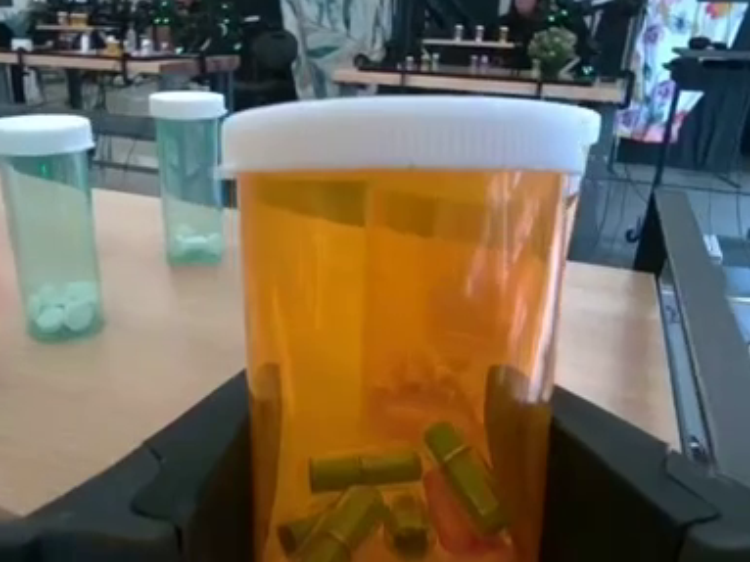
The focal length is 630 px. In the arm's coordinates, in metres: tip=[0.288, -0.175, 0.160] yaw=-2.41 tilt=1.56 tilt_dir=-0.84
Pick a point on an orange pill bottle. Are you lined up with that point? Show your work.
Orange pill bottle: pixel (402, 359)
Spot straight below the gripper: (382, 538)
Offset right in the picture ≈ 0.000 m
Offset up in the picture ≈ -0.030 m, after correcting for the viewing angle (in raw pixels, the point is above the landing spot)
Picture right, in the arm's axes = (cos(yaw), sin(yaw)) = (cos(-2.41), sin(-2.41)) = (-0.744, -0.668)
Picture up, in the arm's axes = (-sin(yaw), cos(yaw)) = (0.668, -0.744)
Move = offset right × picture right + offset up × picture up = 0.000 × (-0.744, -0.668) + (-0.030) × (0.668, -0.744) = (-0.020, 0.022) m
Target = tip + move = (0.288, -0.175) + (-0.020, 0.022) = (0.268, -0.153) m
Distance to move = √((-0.020)² + 0.022²) = 0.030 m
Lined up (within 0.02 m)? 0.030 ≥ 0.02, so no
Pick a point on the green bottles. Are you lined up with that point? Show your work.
Green bottles: pixel (57, 251)
Spot straight below the gripper: (382, 538)
Offset right in the picture ≈ -0.089 m
Offset up in the picture ≈ 0.080 m
Picture right, in the arm's axes = (cos(yaw), sin(yaw)) = (cos(-2.41), sin(-2.41)) = (-0.744, -0.668)
Picture up, in the arm's axes = (-sin(yaw), cos(yaw)) = (0.668, -0.744)
Move = offset right × picture right + offset up × picture up = -0.089 × (-0.744, -0.668) + 0.080 × (0.668, -0.744) = (0.120, 0.000) m
Target = tip + move = (0.288, -0.175) + (0.120, 0.000) = (0.408, -0.175) m
Distance to move = √(0.120² + 0.000²) = 0.120 m
Lined up (within 0.02 m)? 0.120 ≥ 0.02, so no
